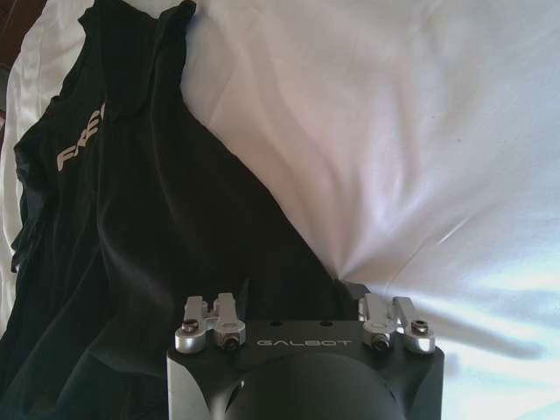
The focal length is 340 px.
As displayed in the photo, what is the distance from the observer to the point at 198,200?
0.287 metres

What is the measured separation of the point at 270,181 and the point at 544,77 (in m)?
0.164

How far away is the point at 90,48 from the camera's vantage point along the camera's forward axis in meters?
0.572

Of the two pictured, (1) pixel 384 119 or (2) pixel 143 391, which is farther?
(2) pixel 143 391

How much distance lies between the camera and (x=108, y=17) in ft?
1.642

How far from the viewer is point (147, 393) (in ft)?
0.901

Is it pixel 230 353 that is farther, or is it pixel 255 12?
pixel 255 12

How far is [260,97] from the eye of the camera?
0.875ft

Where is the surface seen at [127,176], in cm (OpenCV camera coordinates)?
(-15.7, -3.8, 36.0)

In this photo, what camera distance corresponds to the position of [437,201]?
0.183 m

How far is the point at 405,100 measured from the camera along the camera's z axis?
198 mm

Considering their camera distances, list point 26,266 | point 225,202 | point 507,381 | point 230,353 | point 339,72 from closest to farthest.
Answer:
point 230,353
point 507,381
point 339,72
point 225,202
point 26,266

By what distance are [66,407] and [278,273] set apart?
22.9 cm

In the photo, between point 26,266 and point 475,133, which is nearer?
point 475,133

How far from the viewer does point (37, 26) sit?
120.2 centimetres

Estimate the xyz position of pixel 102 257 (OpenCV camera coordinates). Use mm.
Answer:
(-176, 46, 347)

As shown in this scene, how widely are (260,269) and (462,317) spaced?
4.83 inches

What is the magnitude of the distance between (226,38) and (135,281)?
234 millimetres

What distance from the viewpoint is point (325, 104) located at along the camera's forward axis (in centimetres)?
23.0

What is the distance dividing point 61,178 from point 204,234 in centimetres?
35.5

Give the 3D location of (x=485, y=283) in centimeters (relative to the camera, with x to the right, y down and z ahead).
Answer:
(10.4, 3.5, 17.0)

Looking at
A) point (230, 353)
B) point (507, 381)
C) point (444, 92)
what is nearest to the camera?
point (230, 353)
